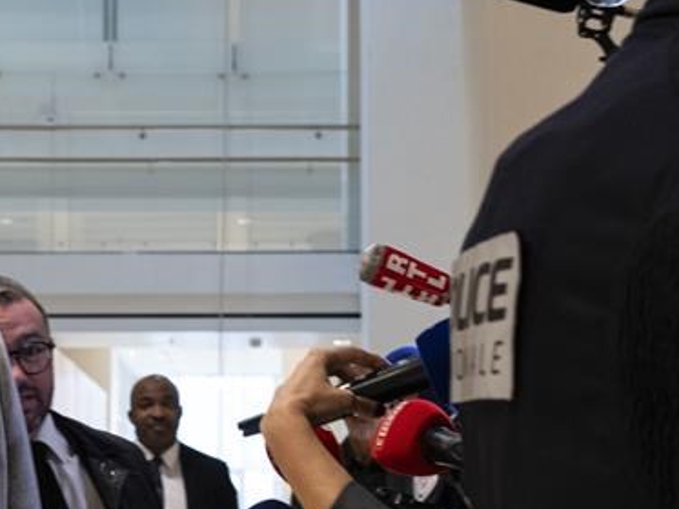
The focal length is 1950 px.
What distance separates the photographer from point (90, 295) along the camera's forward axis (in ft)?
43.5

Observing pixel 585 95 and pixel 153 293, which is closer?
pixel 585 95

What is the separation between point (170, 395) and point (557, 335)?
6609 mm

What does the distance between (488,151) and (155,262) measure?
688cm

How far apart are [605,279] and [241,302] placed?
11.8 metres

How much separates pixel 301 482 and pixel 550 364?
804 mm

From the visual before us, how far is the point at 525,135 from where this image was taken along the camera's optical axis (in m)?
1.34

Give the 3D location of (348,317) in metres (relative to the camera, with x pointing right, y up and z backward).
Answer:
(0.06, -0.41, -12.79)

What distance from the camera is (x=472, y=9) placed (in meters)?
7.36

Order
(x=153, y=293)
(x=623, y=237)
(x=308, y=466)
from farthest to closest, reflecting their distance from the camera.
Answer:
(x=153, y=293) > (x=308, y=466) > (x=623, y=237)

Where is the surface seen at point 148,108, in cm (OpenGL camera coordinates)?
(-133, 102, -1355)

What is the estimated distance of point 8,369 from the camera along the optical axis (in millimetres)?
2459

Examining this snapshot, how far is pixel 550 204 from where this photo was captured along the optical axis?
122 centimetres

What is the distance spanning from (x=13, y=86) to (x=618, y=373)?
12967mm

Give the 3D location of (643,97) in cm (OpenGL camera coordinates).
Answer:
(19, 10, -120)

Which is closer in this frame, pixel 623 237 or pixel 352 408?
pixel 623 237

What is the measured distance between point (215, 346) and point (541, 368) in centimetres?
1206

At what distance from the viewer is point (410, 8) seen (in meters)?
10.3

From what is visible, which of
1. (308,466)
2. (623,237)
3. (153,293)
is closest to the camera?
(623,237)

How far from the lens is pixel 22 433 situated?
8.07 feet

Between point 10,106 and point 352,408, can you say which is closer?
point 352,408

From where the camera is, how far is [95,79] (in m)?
13.8

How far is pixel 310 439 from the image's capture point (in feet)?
6.60
